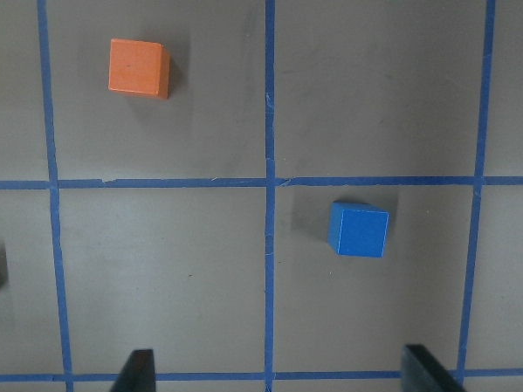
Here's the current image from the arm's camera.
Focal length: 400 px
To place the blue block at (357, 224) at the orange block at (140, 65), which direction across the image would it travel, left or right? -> Left
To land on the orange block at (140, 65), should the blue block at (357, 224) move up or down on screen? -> Up
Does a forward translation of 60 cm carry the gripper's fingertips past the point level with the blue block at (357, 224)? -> Yes
